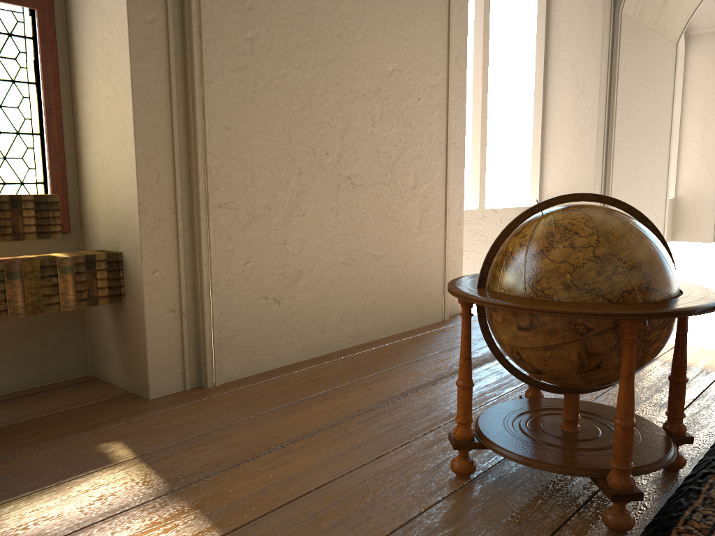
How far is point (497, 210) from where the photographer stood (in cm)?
951

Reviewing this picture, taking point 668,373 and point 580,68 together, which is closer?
point 668,373

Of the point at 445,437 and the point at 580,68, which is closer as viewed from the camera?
the point at 445,437

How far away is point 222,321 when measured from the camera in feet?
15.3

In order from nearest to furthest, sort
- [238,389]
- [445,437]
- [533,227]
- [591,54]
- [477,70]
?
[533,227] < [445,437] < [238,389] < [477,70] < [591,54]

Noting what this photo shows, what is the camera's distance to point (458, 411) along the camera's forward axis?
10.3 ft

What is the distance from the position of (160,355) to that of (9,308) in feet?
3.30

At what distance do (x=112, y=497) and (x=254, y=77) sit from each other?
10.1ft

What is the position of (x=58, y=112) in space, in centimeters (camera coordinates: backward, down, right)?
(-454, -123, -219)

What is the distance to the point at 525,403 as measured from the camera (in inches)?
140

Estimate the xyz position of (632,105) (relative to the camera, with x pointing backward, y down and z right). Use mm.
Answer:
(-10566, -2982, 4689)

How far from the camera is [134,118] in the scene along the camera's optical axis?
4.07 m

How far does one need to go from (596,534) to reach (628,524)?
137 millimetres

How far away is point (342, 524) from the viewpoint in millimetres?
2746

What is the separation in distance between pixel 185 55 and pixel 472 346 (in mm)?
3467

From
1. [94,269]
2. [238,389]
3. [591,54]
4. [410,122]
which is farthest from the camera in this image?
[591,54]

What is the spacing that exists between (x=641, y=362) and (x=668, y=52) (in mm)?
11073

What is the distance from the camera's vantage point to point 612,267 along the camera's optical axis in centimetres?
265

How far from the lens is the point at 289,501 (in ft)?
9.65

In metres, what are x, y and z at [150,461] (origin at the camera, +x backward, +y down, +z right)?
(-3.37, 0.99, -1.13)

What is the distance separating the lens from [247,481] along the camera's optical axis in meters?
3.14

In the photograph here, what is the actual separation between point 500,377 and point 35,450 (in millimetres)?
3240

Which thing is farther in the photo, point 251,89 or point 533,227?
point 251,89
